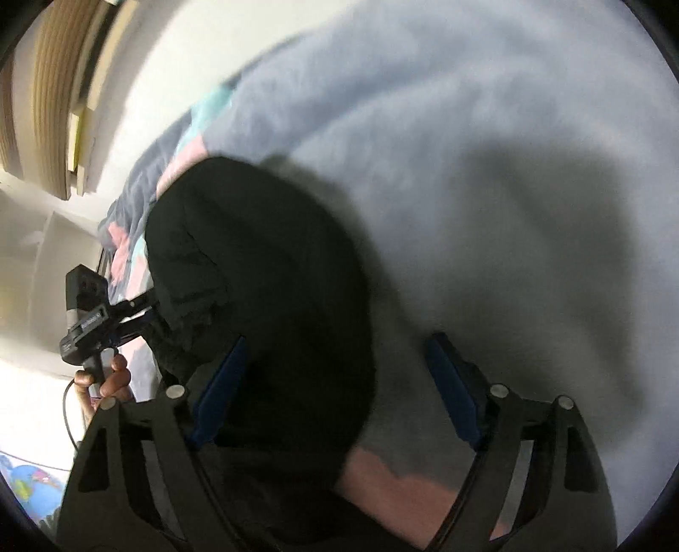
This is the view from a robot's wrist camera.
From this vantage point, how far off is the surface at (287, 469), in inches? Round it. 4
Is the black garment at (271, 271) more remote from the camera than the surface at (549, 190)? yes
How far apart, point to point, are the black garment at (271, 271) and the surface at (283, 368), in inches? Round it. 2
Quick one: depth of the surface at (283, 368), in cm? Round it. 12
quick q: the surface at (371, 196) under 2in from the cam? no
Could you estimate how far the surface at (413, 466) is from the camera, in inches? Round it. 4
